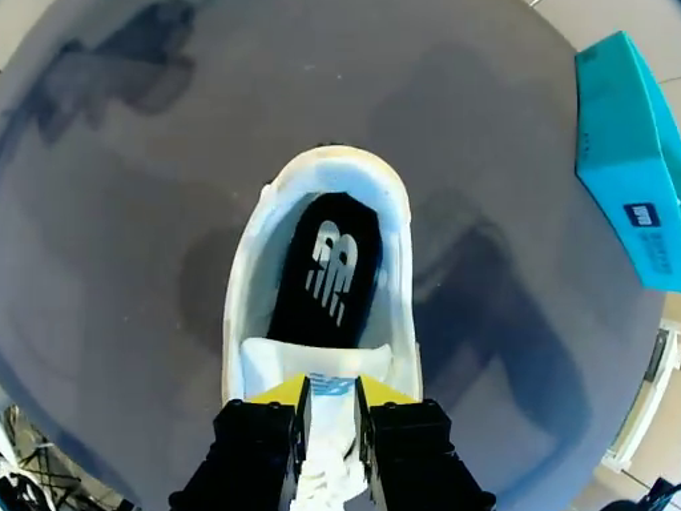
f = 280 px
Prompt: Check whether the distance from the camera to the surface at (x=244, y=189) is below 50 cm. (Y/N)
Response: Y

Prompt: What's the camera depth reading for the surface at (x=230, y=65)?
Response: I'd estimate 19.2 cm.

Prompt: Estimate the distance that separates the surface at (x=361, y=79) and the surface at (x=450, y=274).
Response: Approximately 18.7 cm.

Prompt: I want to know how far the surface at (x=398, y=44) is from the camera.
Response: 21.6 cm, roughly.

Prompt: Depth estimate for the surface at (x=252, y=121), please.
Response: I'd say 19.7 cm.

